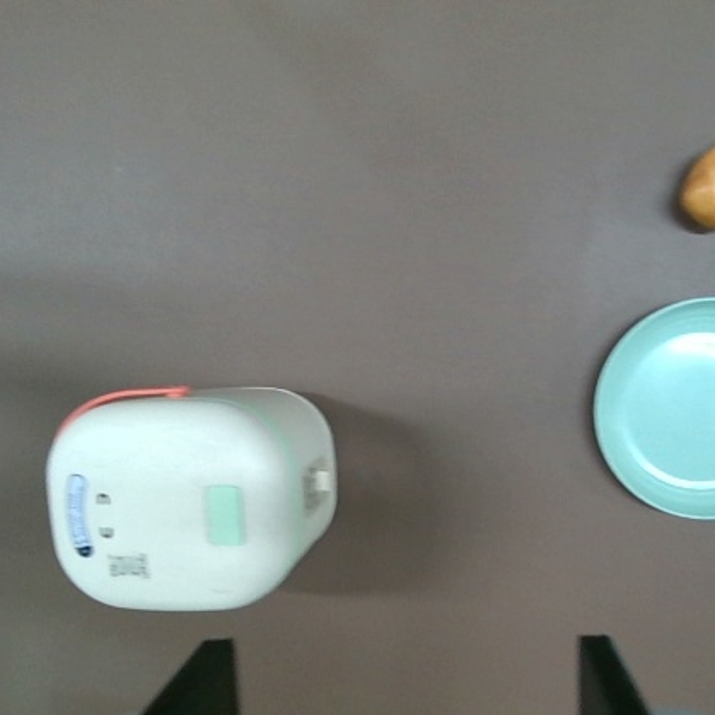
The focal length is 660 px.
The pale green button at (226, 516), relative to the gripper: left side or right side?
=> left
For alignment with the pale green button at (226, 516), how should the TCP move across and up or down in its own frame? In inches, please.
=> left: 6.2 inches, down: 2.5 inches
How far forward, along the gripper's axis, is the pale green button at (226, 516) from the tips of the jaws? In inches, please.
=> 12.4 inches
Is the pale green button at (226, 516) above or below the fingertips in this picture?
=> above
